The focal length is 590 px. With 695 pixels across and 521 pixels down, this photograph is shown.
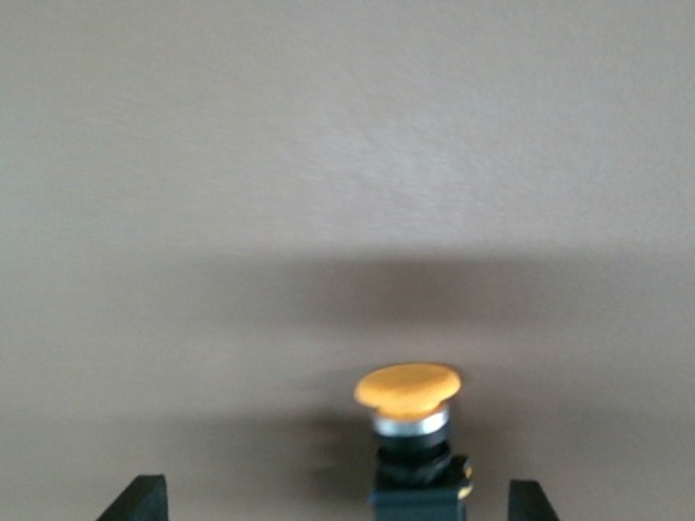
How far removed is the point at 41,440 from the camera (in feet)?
0.837

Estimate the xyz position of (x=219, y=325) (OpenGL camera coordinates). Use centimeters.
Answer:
(-5.2, -2.7, -24.1)

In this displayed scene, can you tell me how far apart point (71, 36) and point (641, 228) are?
236mm

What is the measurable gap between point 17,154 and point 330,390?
0.525 feet

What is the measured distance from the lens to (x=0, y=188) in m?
0.249

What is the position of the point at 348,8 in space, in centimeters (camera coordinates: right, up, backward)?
(0.1, 9.6, -22.6)

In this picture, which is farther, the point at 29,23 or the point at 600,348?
the point at 29,23

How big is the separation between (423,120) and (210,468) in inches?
6.59

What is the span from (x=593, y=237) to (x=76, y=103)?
8.32 inches

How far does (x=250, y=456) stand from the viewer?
24.4 centimetres

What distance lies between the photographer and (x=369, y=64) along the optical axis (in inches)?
8.91

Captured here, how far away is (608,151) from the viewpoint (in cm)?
21.7

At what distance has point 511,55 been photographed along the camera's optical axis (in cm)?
21.9

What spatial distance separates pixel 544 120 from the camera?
219 mm

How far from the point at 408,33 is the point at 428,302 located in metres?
0.103

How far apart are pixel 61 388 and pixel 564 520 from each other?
0.217 meters

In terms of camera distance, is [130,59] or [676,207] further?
[130,59]

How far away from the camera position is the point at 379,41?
22.5 cm

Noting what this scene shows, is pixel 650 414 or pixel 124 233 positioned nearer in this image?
pixel 650 414

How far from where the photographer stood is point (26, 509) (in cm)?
25.8

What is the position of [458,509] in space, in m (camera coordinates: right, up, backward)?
(0.040, -0.090, -0.206)
